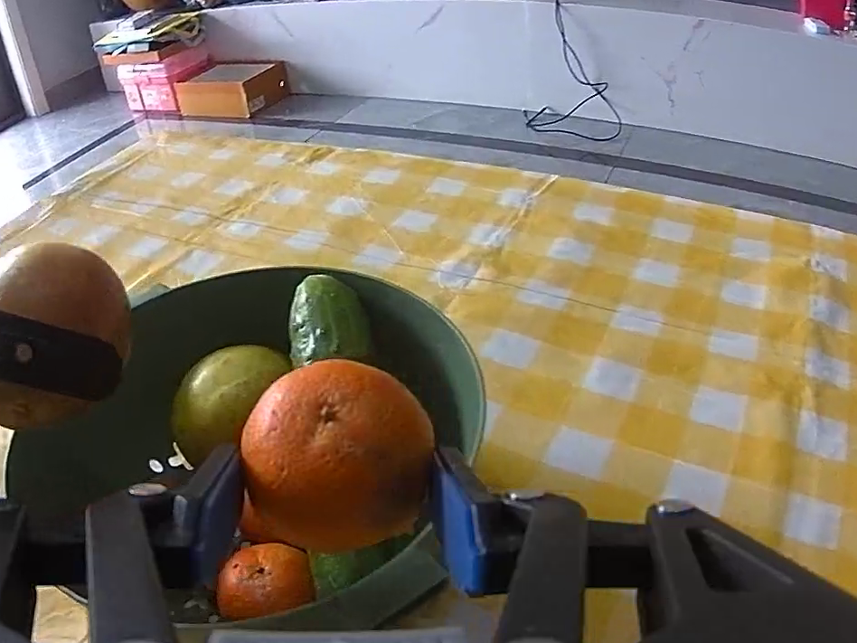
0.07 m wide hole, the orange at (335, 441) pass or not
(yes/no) Yes.
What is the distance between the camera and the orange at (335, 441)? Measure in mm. About 135 mm.
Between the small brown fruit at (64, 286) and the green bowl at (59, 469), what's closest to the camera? The small brown fruit.
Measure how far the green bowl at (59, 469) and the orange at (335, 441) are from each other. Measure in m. About 0.200 m.
